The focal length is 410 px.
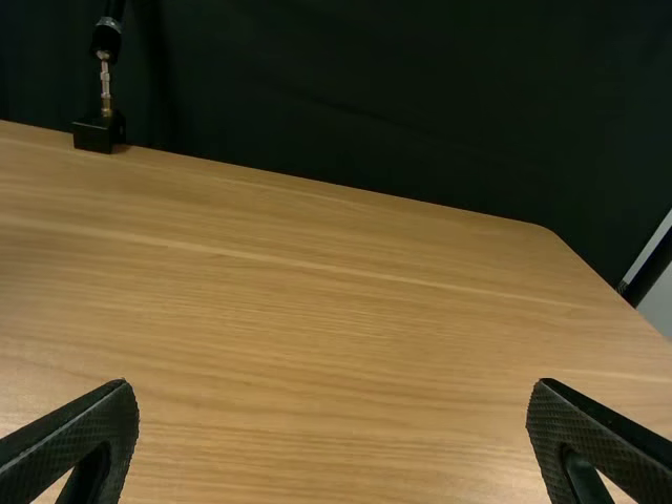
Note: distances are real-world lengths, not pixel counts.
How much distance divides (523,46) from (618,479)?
68.5 cm

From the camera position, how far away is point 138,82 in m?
0.631

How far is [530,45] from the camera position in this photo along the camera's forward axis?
602mm

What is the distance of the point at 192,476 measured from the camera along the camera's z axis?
22.1cm

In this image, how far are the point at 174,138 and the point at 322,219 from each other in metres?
0.332

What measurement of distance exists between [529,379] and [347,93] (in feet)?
1.589

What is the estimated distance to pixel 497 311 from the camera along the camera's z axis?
430 millimetres

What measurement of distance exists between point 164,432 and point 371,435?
0.130m

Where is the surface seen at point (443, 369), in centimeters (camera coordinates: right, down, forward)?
(9.5, 9.6, 33.8)

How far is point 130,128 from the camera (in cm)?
66.7

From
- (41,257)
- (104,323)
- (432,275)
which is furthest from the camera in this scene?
(432,275)

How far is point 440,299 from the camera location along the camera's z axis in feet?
1.393

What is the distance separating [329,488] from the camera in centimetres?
23.3

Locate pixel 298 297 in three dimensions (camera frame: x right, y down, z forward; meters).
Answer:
(-0.028, 0.040, 0.373)

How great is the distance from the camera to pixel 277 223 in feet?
1.584

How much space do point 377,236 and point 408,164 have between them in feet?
0.787

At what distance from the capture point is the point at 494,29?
23.33 inches

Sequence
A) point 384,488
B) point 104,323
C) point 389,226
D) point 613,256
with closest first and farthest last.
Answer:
point 384,488 → point 104,323 → point 389,226 → point 613,256

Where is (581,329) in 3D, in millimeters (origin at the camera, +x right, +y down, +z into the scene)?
(273, 82, 438)

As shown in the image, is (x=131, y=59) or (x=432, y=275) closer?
(x=432, y=275)

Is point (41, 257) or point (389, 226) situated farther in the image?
point (389, 226)

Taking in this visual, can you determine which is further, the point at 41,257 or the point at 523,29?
the point at 523,29

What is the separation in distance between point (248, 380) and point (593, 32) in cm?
68.3
